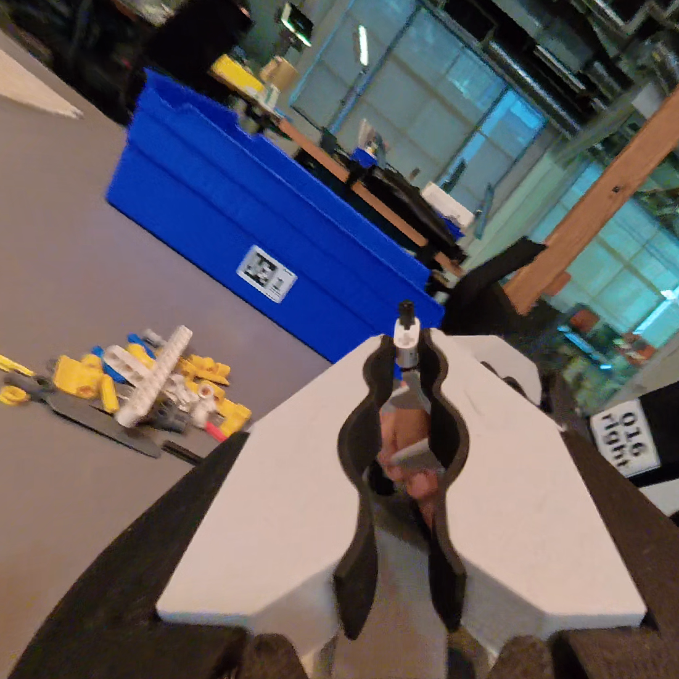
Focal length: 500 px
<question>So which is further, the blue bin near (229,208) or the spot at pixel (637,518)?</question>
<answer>the blue bin near (229,208)</answer>
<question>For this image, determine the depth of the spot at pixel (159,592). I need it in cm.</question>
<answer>about 6.7 cm</answer>
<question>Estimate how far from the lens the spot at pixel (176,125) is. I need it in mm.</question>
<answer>about 402 mm</answer>
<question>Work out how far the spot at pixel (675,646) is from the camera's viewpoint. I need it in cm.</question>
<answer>about 5.2 cm</answer>
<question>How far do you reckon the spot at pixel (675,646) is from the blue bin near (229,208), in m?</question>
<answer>about 0.408 m</answer>
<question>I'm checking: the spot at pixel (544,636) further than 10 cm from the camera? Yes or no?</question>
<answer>no</answer>
